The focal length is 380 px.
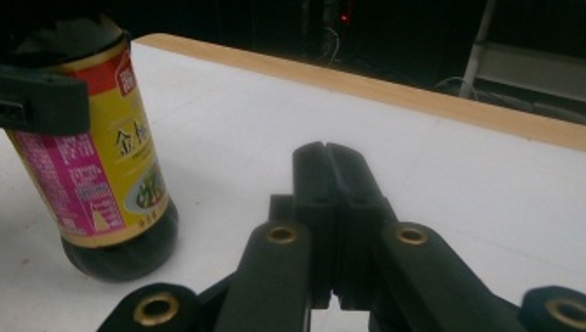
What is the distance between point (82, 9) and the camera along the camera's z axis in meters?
0.148

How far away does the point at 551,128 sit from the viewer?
38.6cm

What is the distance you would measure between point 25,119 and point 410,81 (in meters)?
1.835

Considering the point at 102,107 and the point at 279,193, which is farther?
the point at 279,193

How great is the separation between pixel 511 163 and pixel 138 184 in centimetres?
29.2

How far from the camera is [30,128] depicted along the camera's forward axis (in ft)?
0.470

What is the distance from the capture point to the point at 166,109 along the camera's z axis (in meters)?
0.393

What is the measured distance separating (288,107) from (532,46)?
4.559 ft

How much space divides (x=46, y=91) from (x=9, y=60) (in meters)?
0.023

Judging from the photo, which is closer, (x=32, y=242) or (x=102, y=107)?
(x=102, y=107)

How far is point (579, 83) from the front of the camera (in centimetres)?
136.0

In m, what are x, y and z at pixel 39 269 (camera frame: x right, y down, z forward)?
(-0.154, 0.063, 0.229)

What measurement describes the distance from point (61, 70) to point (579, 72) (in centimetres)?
166.4

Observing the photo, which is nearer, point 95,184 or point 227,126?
point 95,184

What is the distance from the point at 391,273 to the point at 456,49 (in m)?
1.682

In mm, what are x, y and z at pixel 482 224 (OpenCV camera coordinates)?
(130, 40, 260)

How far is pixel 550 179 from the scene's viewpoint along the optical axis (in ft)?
0.990

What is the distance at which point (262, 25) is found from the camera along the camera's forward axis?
1500 millimetres

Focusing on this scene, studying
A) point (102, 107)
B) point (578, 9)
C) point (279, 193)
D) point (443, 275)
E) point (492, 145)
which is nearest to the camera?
point (443, 275)

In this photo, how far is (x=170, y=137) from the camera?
35.0 centimetres

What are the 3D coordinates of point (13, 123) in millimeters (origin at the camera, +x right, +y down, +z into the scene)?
(-104, -16, 140)

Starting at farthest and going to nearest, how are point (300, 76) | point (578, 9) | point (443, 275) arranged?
1. point (578, 9)
2. point (300, 76)
3. point (443, 275)

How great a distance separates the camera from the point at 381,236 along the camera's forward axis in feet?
0.235
